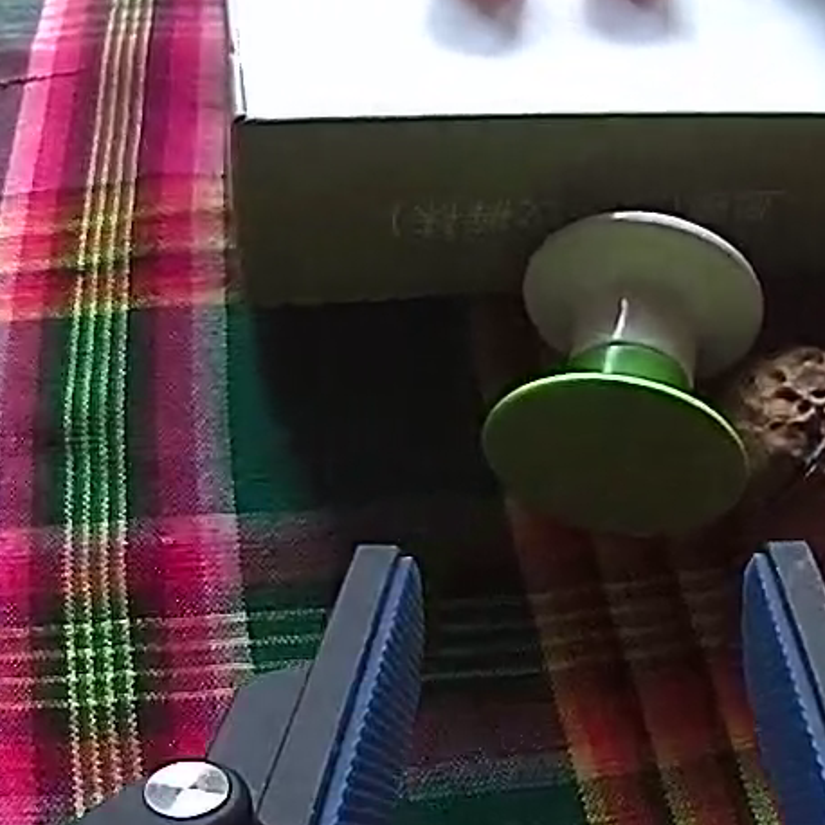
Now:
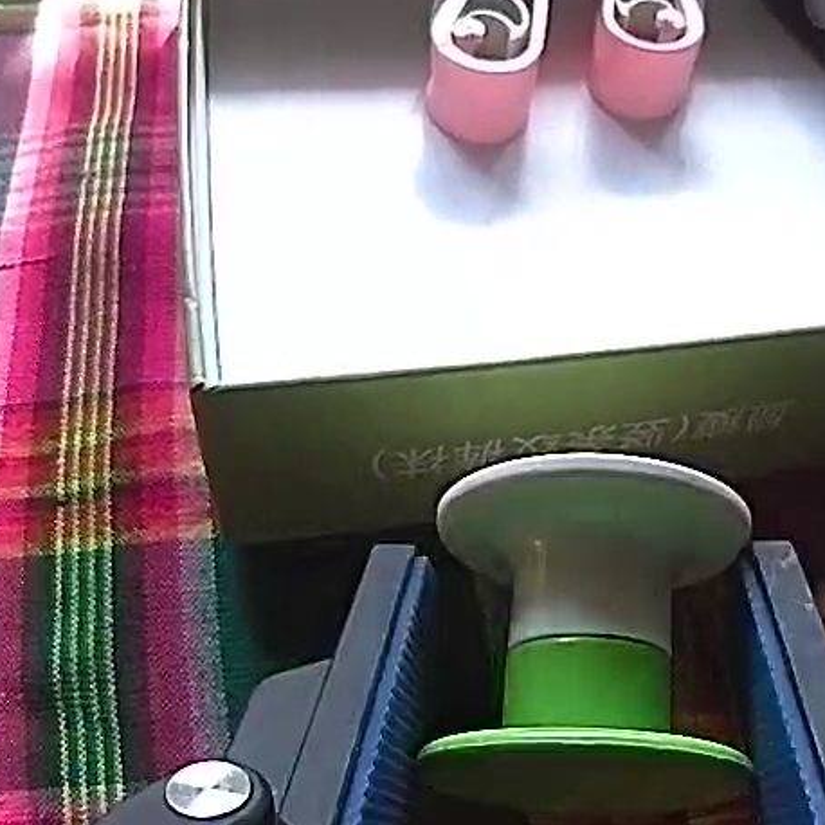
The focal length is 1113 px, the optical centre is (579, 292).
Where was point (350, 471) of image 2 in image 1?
[369, 225]
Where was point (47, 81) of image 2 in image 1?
out of view
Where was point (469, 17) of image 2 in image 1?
out of view
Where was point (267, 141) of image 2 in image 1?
out of view
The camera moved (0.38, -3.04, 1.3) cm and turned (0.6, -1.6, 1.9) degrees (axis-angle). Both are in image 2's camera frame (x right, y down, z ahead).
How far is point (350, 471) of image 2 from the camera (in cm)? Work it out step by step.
In image 1: (369, 225)
Lens distortion: small
With the camera's turn undone = (369, 225) rotated by (-0.6, 1.6, -1.9) degrees = (399, 243)
Disparity in y = 243 - 471 = -228 px
Pixels from centre = 243 - 292 = -49 px
Depth = (focal length * move down - pixels from centre * move ahead) / disparity = (1113 * (-3.04) - (-49) * 1.3) / (-228) = (-3383.52 - (-63.7)) / (-228) = -3319.82 / (-228) = 14.6 cm
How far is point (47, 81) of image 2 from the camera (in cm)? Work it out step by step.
In image 1: out of view, so can't triangulate
Estimated depth ~ 21.3 cm
